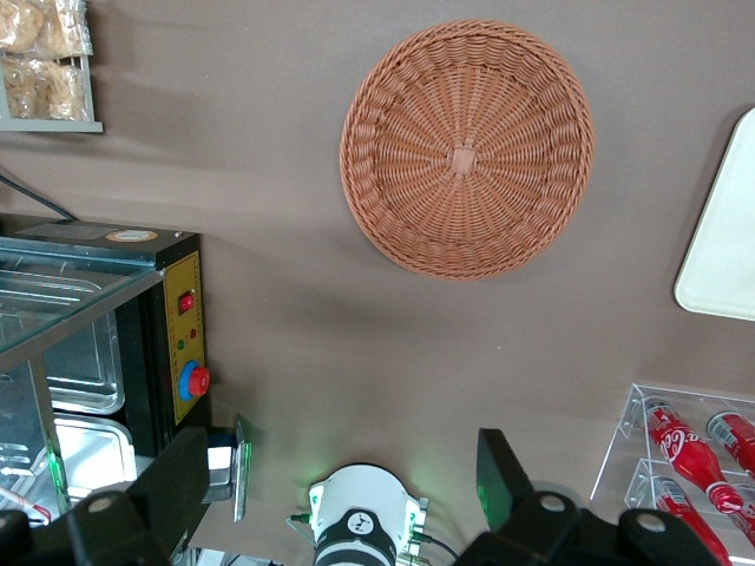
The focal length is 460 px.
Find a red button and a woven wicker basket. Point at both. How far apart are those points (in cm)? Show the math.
Red button: pixel (201, 376), depth ~ 66.2 cm
Woven wicker basket: pixel (467, 138), depth ~ 56.7 cm
Difference across the image ~ 48.5 cm
Depth difference = 66.2 - 56.7 = 9.5 cm
Total distance = sqrt(difference across the image**2 + depth difference**2) = sqrt(48.5**2 + 9.5**2) = 49.4 cm
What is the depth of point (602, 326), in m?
0.643
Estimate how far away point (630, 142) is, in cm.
56.1
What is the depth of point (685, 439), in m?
0.575
